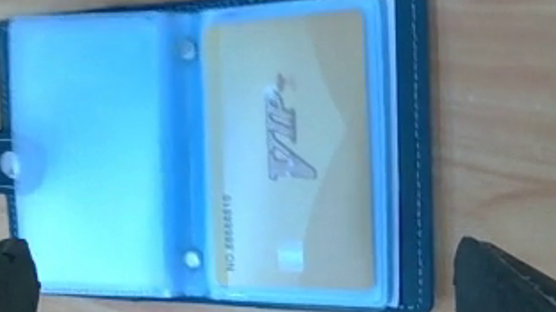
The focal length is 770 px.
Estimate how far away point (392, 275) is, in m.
0.231
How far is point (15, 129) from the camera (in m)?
0.264
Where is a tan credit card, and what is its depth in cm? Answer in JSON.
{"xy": [286, 65], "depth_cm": 24.0}
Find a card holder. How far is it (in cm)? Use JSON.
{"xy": [205, 156], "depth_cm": 25.3}
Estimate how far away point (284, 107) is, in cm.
24.1
